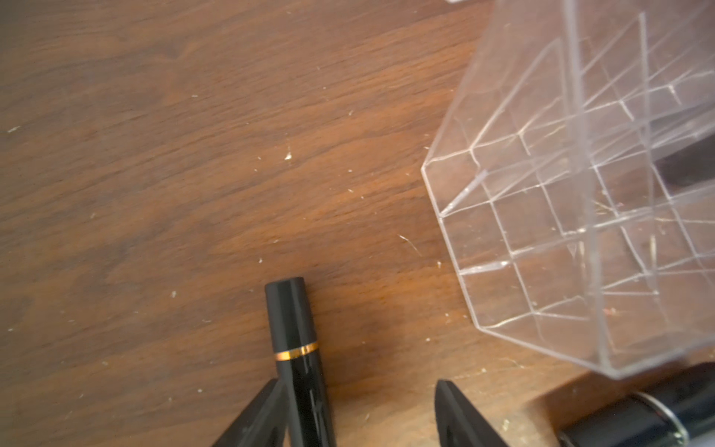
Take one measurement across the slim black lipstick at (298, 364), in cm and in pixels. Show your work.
Actual size ≈ 1.9 cm
Edge pixels: (276, 369), (320, 361)
Apparent size = sqrt((320 - 276)^2 + (369 - 361)^2) = 45 px
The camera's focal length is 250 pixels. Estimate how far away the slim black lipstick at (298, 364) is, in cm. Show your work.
Distance from the camera = focal length * actual size / apparent size = 250 * 1.9 / 45 = 10.6 cm
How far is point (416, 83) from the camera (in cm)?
15.2
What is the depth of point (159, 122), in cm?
15.1
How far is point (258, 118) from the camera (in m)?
0.151
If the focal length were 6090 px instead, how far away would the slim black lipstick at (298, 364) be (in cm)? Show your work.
Distance from the camera = focal length * actual size / apparent size = 6090 * 1.9 / 45 = 257.1 cm
